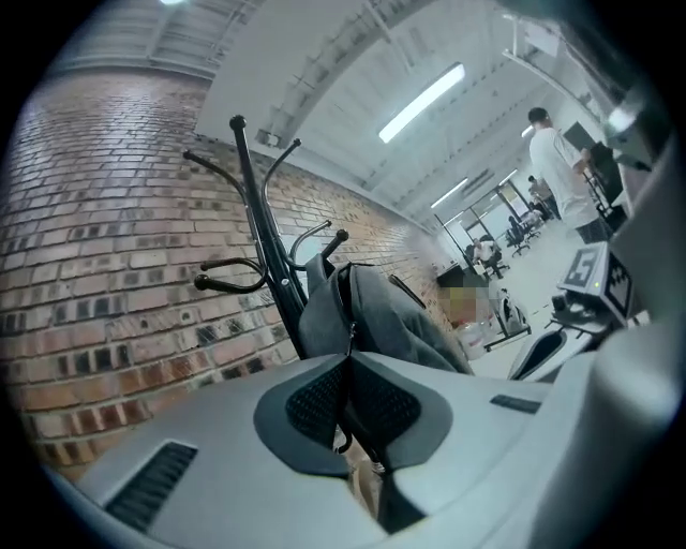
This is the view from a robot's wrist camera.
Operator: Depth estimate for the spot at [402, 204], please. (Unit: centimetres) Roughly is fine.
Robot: 345 centimetres
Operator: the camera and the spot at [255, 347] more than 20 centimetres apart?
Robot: yes
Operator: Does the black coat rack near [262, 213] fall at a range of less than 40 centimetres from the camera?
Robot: yes
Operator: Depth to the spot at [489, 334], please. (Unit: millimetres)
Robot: 1564 millimetres
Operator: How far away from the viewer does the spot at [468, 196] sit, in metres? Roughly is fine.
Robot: 3.74 metres
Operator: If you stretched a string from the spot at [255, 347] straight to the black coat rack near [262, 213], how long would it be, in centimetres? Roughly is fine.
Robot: 35 centimetres
